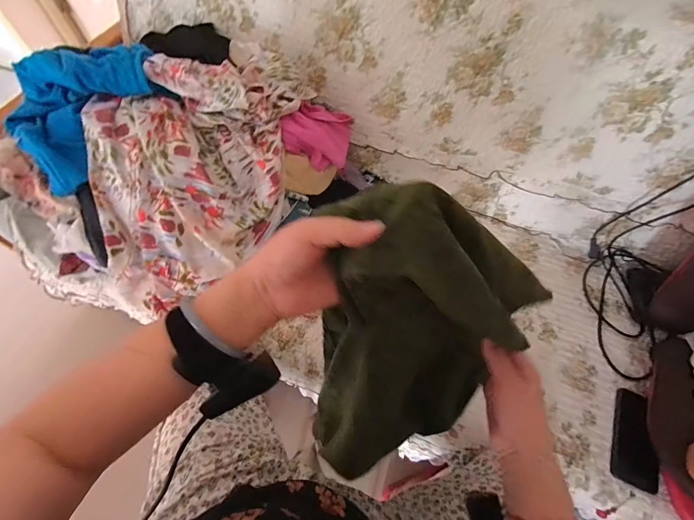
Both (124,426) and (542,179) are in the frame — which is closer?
(124,426)

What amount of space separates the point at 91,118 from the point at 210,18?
14.46 inches

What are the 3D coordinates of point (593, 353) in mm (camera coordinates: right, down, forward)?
(518, 195, 719)

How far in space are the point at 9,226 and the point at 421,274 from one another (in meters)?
0.83

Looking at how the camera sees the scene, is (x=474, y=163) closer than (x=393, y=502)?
No

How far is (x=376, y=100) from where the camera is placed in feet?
2.46

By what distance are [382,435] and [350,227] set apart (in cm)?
29.3

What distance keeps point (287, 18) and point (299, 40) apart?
0.144 ft

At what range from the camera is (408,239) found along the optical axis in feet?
0.85

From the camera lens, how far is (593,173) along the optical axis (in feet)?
2.34

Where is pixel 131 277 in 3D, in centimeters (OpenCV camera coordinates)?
(-39.5, 3.2, 62.8)

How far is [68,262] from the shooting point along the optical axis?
668 mm

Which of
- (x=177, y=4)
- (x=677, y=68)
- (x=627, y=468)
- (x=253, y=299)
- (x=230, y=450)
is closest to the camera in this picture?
(x=253, y=299)

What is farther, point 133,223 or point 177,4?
point 177,4

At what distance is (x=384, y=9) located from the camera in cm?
64.5

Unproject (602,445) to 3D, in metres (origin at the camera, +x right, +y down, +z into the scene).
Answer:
(0.480, 0.348, 0.644)

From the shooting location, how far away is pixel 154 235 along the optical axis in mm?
608

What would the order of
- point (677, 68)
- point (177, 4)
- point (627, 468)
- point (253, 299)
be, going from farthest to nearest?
point (177, 4) > point (627, 468) > point (677, 68) > point (253, 299)

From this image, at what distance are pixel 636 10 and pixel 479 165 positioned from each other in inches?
13.35

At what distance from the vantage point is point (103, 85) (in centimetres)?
58.4

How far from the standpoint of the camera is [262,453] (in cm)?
50.5

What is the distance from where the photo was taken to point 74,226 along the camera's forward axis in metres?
0.63

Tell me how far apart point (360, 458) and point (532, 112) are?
69.7 cm
